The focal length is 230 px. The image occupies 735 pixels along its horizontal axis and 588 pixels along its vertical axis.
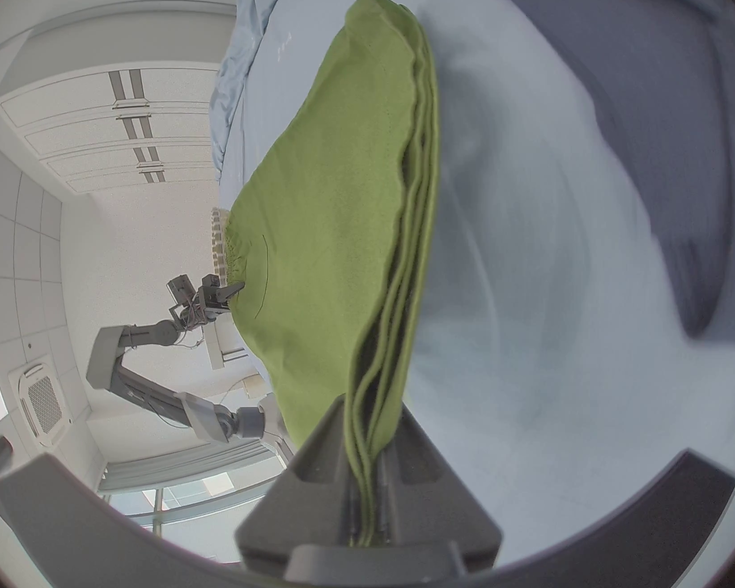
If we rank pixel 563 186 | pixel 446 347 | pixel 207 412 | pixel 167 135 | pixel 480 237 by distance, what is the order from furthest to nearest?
pixel 167 135 → pixel 207 412 → pixel 446 347 → pixel 480 237 → pixel 563 186

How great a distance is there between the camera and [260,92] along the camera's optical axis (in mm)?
330

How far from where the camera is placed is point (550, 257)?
0.247 ft

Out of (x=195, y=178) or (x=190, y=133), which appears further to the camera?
(x=195, y=178)

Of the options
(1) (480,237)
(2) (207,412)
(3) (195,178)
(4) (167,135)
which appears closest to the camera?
(1) (480,237)

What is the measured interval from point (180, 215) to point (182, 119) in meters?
1.472

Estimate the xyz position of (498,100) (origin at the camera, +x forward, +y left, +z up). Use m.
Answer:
(0.073, -0.058, 0.082)

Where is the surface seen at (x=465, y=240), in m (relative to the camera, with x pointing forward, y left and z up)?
(0.104, -0.047, 0.025)

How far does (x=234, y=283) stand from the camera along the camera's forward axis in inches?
15.83

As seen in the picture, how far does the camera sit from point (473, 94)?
0.262ft

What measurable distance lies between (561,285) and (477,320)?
0.042 metres

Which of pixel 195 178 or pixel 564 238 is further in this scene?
pixel 195 178

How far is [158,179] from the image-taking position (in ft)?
5.222

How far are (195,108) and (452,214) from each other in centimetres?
179.1

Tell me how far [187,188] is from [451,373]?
288.8 centimetres

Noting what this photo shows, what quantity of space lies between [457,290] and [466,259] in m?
0.016

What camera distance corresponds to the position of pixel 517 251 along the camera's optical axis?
86 millimetres

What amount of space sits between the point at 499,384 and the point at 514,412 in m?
0.016

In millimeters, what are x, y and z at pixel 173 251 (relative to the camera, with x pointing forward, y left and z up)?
(2323, 2429, 490)

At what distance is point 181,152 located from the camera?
1.343 metres

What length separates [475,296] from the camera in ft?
0.346

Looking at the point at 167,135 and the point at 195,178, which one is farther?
the point at 195,178

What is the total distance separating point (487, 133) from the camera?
0.268ft
